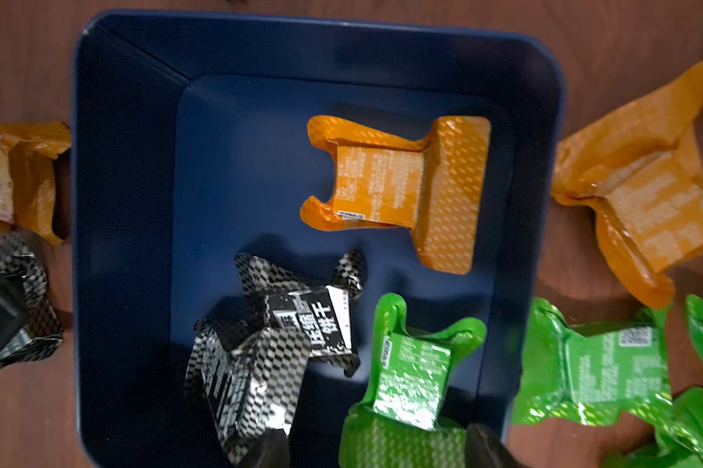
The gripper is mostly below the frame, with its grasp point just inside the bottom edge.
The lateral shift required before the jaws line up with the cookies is 0.5 centimeters right.
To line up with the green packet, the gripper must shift right.
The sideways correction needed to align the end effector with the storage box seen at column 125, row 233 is 12.9 centimeters left.
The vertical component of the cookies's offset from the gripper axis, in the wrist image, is 5.3 centimeters up.
